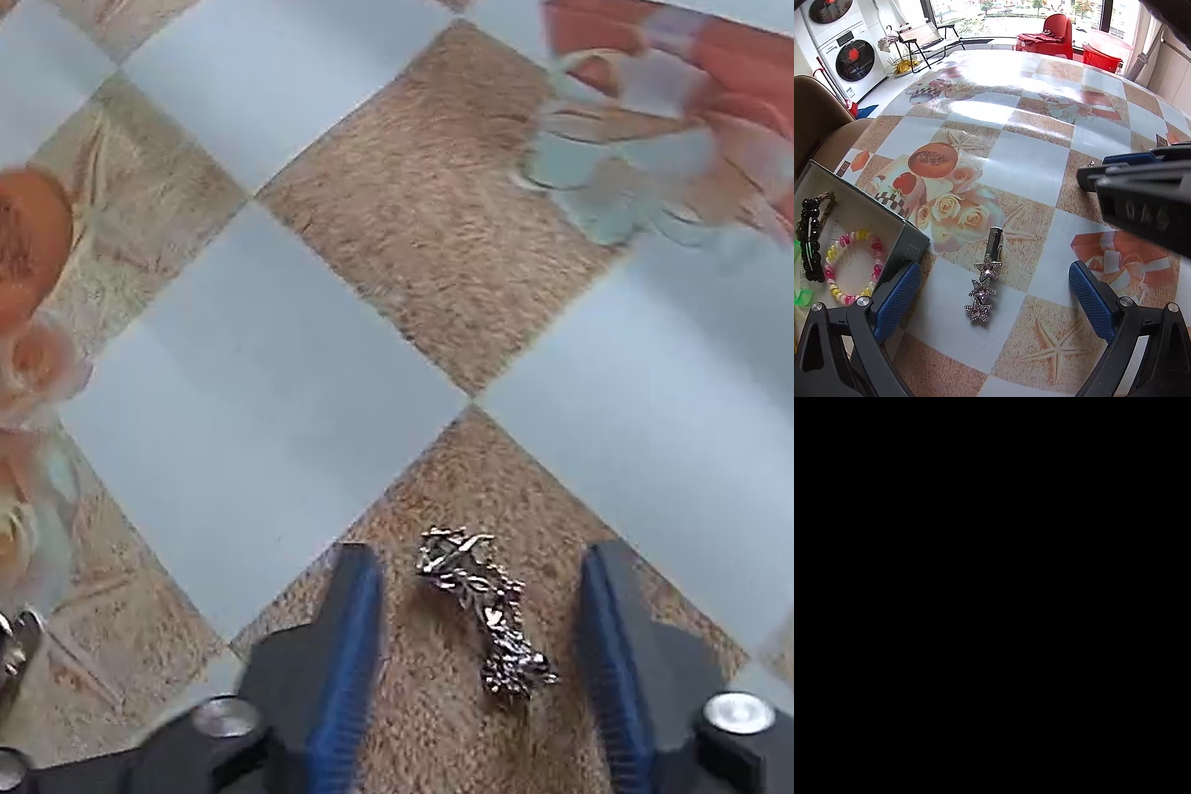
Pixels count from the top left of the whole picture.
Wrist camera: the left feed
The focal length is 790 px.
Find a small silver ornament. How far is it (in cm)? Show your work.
Location: (486, 621)
Edges: (440, 525), (535, 693)
Span in the image = √((535 − 440)² + (693 − 525)²) = 193 px
Real span ≈ 3.3 cm
Depth = focal length × real span / span in the image = 790 × 3.3 / 193 = 13.5 cm
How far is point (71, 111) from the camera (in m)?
0.179
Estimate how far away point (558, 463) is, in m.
0.134
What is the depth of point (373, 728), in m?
0.123
